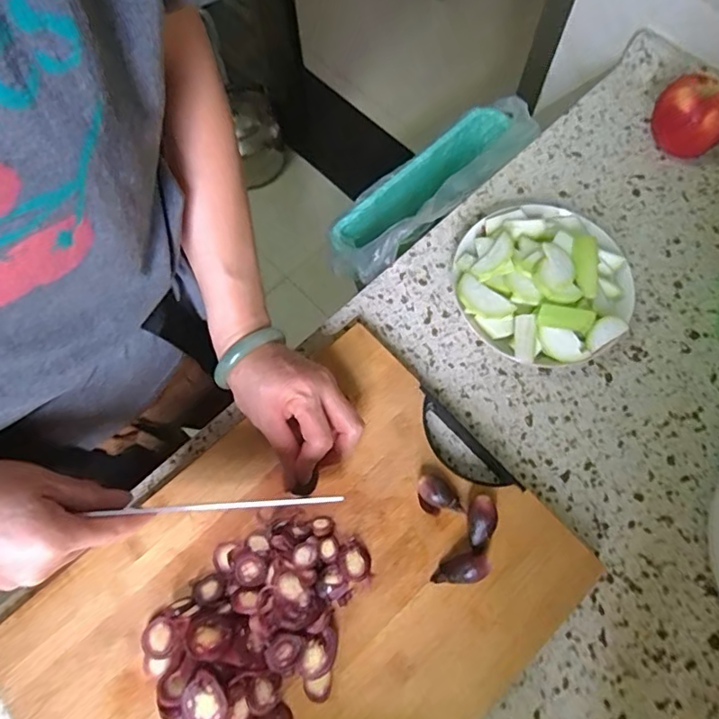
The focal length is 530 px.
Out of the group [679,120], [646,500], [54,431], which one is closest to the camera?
[54,431]

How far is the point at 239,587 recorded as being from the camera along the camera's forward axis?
1.357 feet

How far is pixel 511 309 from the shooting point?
481mm

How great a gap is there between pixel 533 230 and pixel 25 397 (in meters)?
0.439

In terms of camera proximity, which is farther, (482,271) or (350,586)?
(482,271)

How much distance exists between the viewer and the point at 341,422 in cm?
40.5

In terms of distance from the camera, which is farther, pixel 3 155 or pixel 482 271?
pixel 482 271

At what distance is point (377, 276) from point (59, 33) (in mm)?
370

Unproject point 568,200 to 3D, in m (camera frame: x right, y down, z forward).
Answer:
(0.227, -0.173, 0.562)

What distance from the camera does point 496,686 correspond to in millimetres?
395

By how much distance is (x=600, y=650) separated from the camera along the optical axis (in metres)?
0.420

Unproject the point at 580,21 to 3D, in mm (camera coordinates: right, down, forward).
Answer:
(278, -423, 643)

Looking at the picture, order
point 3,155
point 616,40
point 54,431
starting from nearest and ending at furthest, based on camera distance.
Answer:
1. point 3,155
2. point 54,431
3. point 616,40

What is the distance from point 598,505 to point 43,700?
461mm

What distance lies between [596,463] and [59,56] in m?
0.471

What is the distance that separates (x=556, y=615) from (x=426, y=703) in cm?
11.7

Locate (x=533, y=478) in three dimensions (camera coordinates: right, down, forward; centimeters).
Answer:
(15.6, 10.5, 46.7)

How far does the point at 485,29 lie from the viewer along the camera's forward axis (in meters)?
1.978

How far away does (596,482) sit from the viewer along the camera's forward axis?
1.521 feet

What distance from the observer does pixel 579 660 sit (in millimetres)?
418

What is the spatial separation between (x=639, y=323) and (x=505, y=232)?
160mm

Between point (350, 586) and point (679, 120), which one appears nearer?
point (350, 586)

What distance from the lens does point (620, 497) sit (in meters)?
0.458
